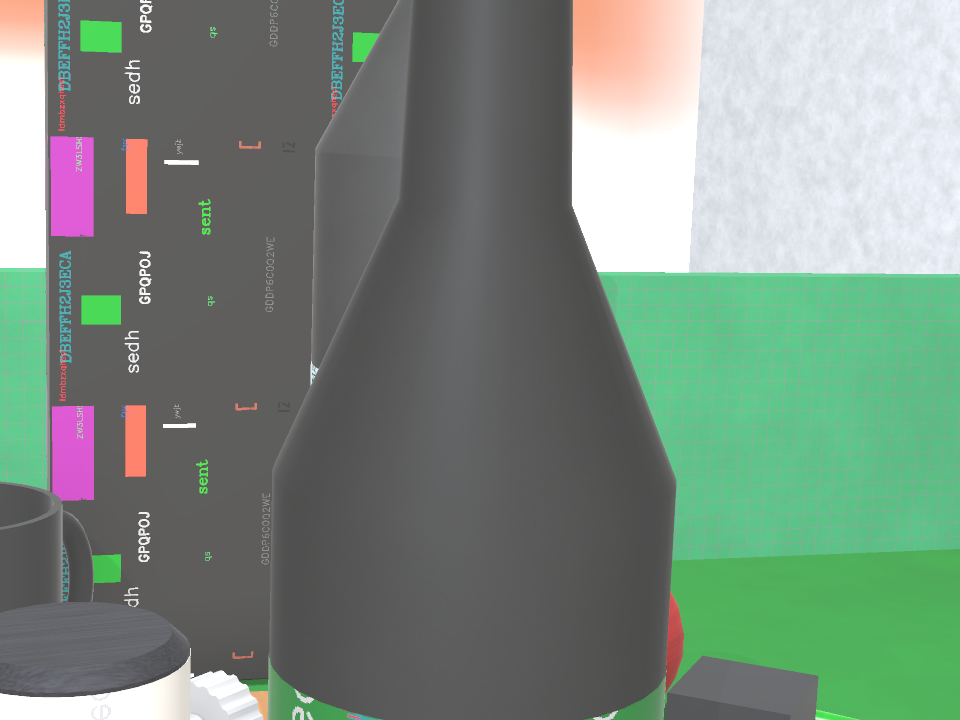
Kindly provide the distance between the surface at [119, 490] and the surface at [740, 378].
Answer: 508 mm
Kindly provide the distance between the surface at [787, 302] and the surface at [222, 685].
Answer: 580 mm
Kindly provide the distance between the surface at [650, 673] and the surface at [190, 635].
Answer: 443 mm
Which one is closer to the lens, the surface at [756, 31] or the surface at [119, 490], in this image?
Answer: the surface at [119, 490]
